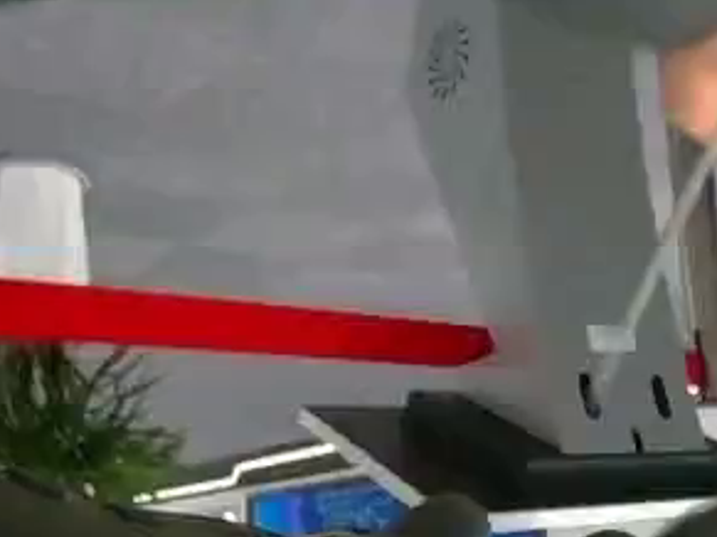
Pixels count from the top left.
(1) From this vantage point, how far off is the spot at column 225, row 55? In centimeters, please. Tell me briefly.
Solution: Around 245.5 centimeters.
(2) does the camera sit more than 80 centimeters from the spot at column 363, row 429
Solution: Yes
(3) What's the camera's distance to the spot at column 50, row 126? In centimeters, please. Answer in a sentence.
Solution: Its depth is about 281.6 centimeters.
